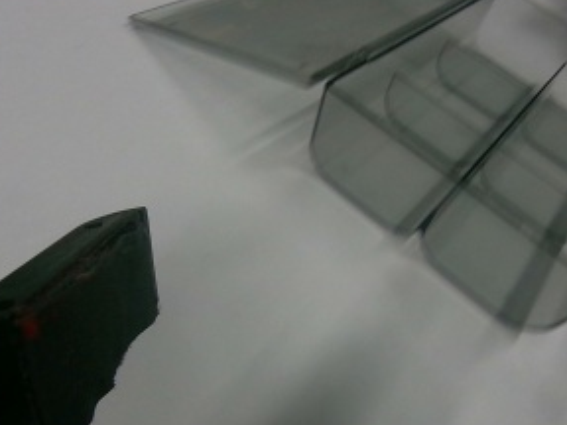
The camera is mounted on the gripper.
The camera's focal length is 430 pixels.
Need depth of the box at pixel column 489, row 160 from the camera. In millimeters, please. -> 219mm.
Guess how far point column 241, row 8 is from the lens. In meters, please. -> 0.26m.
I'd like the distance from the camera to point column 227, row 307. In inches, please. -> 6in.
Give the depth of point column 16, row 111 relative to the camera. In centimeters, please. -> 19cm.
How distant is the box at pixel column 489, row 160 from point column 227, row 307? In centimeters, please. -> 16cm.
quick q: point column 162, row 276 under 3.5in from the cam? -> No.
